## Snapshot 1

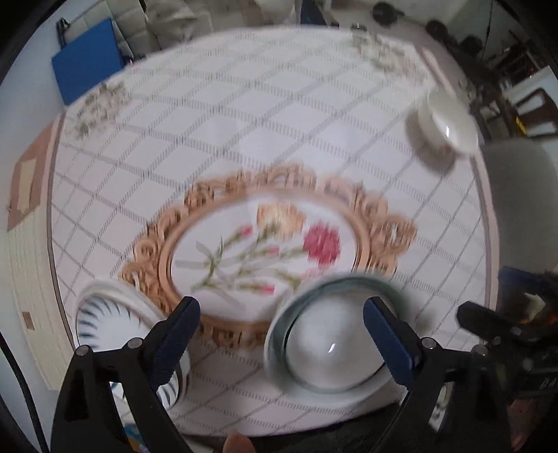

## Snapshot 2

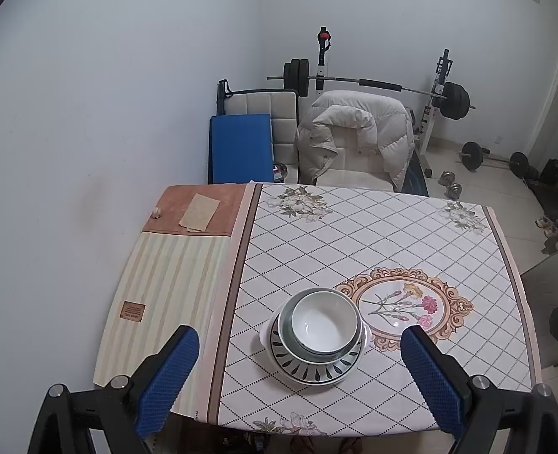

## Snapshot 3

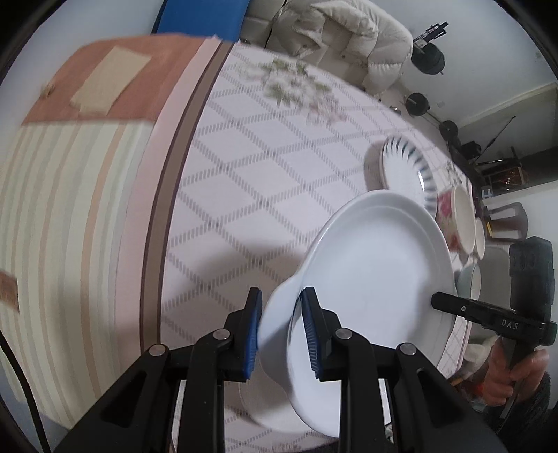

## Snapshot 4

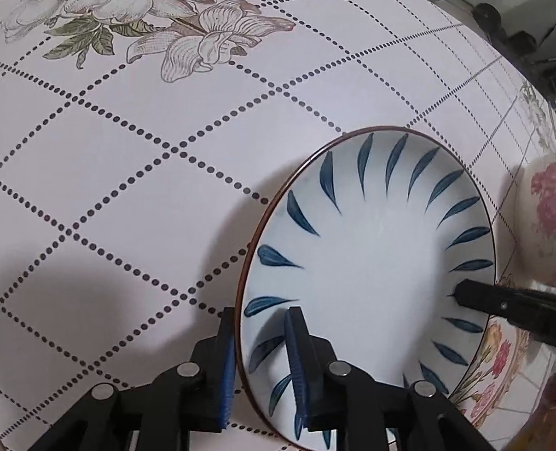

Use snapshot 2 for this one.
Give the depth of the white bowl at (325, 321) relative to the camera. 17.3 inches
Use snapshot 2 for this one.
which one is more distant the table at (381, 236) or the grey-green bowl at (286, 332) The table
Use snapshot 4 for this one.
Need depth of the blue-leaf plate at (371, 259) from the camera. 5.6 inches
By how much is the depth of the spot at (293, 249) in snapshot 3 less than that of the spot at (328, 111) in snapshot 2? 34.2 inches
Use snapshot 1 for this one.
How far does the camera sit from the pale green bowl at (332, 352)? 6.9 inches
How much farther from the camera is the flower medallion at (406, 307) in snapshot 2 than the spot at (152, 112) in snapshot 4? 16.6 inches
